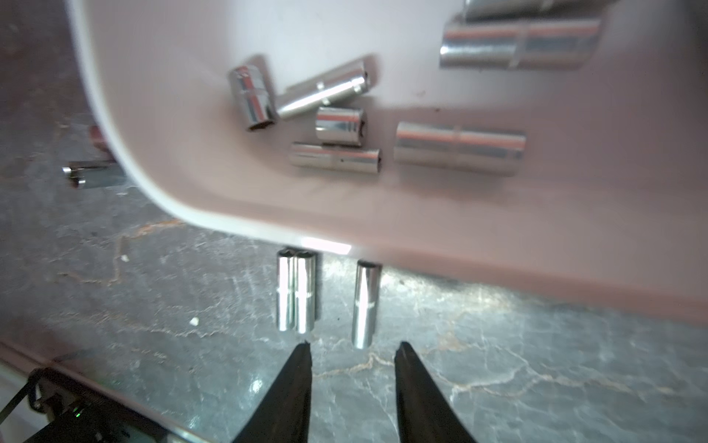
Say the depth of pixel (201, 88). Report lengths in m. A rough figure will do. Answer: Approximately 0.12 metres
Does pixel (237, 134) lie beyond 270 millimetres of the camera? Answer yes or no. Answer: No
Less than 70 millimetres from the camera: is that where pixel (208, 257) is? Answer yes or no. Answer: No
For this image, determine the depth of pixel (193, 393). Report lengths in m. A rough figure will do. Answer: Approximately 0.22 metres
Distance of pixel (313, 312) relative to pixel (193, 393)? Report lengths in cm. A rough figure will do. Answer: Approximately 16 centimetres
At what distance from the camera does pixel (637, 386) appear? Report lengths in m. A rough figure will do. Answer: Approximately 0.11 metres
